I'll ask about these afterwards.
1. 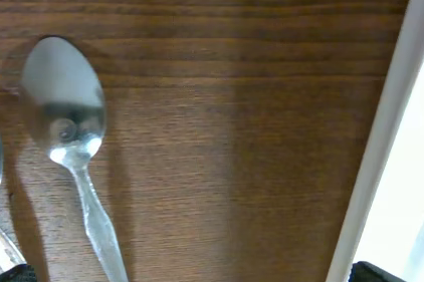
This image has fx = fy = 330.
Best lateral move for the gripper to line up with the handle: left.
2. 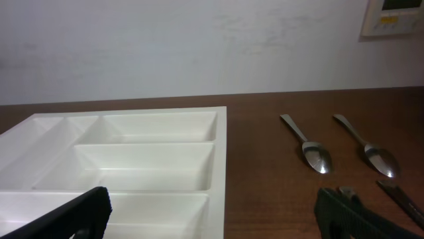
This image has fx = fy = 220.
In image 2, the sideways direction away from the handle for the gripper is left.
